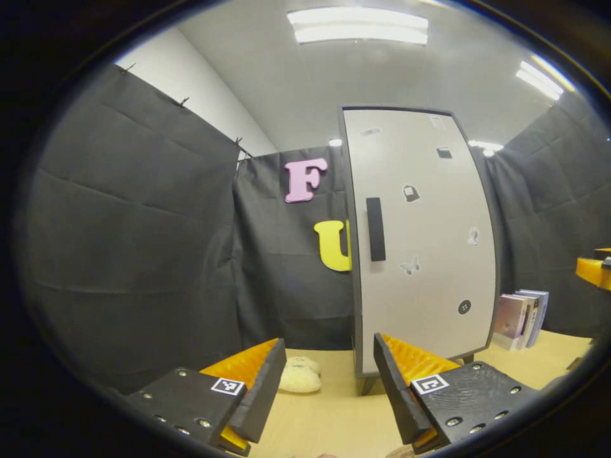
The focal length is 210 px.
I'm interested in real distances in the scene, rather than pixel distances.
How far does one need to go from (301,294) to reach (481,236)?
2.712 feet

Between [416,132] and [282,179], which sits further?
[282,179]

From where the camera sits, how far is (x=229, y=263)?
110.2 cm

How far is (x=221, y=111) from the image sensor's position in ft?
5.89

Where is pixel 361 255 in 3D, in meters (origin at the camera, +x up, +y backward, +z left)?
(-0.067, -0.435, -0.123)

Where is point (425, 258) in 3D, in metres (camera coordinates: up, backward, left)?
(-0.079, -0.409, -0.277)

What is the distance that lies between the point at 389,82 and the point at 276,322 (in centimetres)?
284.1

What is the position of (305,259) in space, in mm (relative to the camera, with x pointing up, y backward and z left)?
(-175, -1027, 3)

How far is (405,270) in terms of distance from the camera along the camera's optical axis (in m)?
0.41

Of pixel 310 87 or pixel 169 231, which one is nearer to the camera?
pixel 169 231

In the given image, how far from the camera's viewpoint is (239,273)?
3.423 feet

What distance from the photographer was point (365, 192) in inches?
18.08

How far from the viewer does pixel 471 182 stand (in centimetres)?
39.9

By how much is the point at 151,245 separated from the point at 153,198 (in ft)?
0.77

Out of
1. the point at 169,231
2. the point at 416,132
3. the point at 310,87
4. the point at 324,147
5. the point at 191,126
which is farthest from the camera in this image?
the point at 310,87

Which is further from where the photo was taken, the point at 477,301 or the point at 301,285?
the point at 301,285

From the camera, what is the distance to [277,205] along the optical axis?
1.19 metres

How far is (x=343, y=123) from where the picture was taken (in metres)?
0.51

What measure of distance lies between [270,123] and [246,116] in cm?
48.0

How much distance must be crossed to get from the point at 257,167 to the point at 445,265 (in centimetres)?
131.9

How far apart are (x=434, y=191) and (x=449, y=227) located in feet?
0.36

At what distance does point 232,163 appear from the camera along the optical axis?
1393mm

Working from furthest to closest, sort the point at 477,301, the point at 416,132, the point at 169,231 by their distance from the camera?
the point at 169,231 > the point at 416,132 > the point at 477,301
